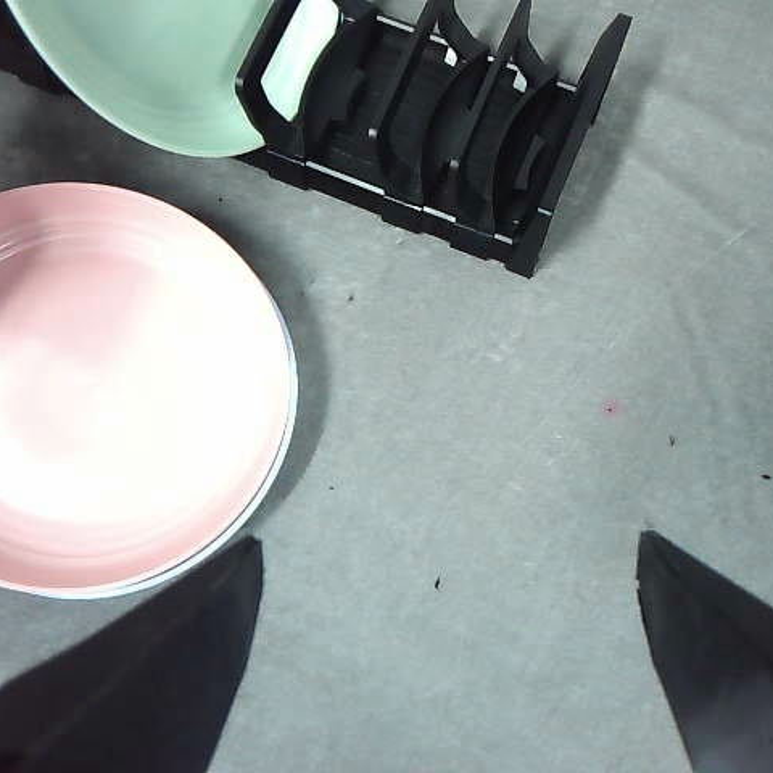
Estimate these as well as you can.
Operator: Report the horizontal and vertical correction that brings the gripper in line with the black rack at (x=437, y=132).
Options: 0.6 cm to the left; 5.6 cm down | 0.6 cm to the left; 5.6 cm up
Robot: 0.6 cm to the left; 5.6 cm up
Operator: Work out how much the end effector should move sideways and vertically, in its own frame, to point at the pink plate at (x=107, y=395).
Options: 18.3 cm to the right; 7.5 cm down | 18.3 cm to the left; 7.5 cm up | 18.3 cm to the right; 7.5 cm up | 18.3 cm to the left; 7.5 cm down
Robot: 18.3 cm to the left; 7.5 cm down
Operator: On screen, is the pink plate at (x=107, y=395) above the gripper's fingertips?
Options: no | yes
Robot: yes
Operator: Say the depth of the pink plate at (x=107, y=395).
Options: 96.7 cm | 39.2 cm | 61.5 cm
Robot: 39.2 cm
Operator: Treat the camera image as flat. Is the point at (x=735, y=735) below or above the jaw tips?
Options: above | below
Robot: below
